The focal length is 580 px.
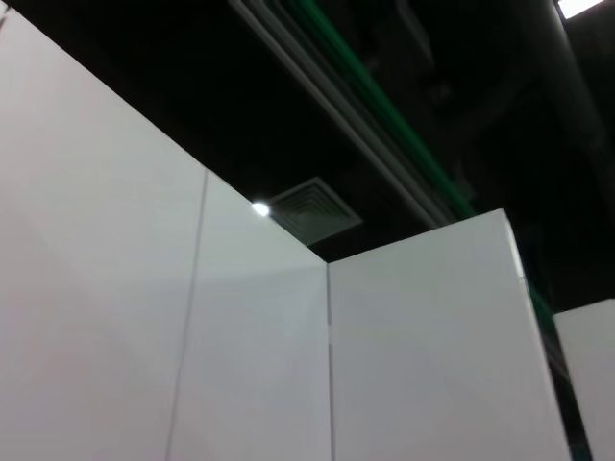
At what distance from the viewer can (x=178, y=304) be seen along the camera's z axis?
33.09 inches

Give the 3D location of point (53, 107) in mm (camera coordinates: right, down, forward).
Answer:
(-331, -170, 790)

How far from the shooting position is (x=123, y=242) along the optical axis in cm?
79.9

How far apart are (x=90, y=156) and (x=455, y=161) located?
8.068ft

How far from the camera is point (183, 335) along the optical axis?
0.825 meters

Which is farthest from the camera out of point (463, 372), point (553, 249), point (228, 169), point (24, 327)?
point (553, 249)

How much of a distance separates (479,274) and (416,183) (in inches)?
68.35

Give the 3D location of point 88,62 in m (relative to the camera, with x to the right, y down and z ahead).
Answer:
(-0.796, -0.643, 2.215)

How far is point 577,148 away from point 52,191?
113.37 inches

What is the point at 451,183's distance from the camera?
281.6cm

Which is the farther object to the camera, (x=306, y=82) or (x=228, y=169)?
(x=228, y=169)

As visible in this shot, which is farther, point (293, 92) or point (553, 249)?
point (553, 249)

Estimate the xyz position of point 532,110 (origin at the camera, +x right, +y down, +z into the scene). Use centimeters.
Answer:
(112.8, -60.1, 287.7)

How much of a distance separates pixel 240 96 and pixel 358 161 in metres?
0.665

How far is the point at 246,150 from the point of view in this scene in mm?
2755

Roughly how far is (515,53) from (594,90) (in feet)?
1.684

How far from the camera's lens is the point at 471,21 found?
2.556 meters

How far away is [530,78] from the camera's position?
9.005 ft

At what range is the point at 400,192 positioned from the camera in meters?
2.793

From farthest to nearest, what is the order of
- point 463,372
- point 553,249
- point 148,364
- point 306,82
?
point 553,249 → point 306,82 → point 463,372 → point 148,364

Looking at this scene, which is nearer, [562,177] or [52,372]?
[52,372]

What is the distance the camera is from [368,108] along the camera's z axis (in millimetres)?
2515

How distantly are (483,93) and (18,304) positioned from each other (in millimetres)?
2581
